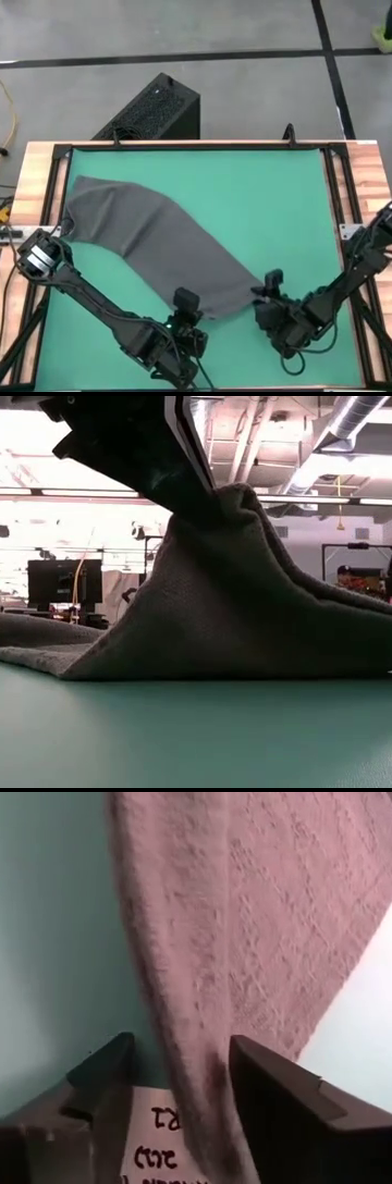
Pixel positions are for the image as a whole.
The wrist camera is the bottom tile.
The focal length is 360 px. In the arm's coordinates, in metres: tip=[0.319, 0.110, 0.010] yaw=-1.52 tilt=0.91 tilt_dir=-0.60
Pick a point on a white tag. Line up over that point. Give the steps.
White tag: at (160, 1129)
Where the gripper would land: (182, 1050)
Offset right in the image: about -0.008 m
Offset up in the image: about -0.023 m
Image right, in the arm's axes = (cos(yaw), sin(yaw)) = (cos(-1.52), sin(-1.52)) = (0.051, -0.999)
Image up, in the arm's axes = (-sin(yaw), cos(yaw)) = (0.999, 0.051)
Move = offset right * image right + offset up * image up = -0.008 * (0.051, -0.999) + (-0.023) * (0.999, 0.051) = (-0.023, 0.007) m
Goal = tip + move = (0.319, 0.110) + (-0.023, 0.007) = (0.296, 0.117) m
Distance to move = sqrt((-0.023)^2 + 0.007^2) = 0.024 m
Lined up before the move (within 0.02 m)? 0.024 >= 0.02, so no
